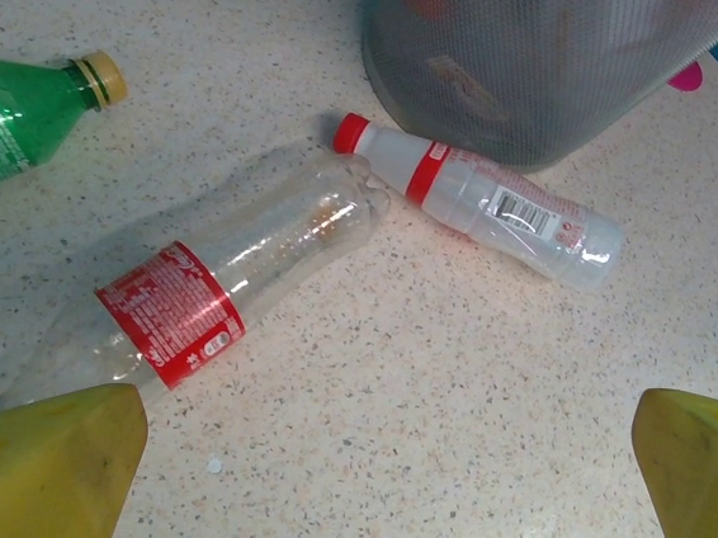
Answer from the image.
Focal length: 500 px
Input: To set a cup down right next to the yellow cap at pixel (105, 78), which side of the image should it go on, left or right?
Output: left
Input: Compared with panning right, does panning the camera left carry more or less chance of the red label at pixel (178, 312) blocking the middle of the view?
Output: more
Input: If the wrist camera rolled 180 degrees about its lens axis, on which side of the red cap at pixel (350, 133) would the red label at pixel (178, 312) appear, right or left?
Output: right
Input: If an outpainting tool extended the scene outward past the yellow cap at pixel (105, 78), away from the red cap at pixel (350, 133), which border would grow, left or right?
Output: left
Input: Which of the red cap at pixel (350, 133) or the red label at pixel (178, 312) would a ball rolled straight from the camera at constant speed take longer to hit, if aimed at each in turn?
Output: the red cap
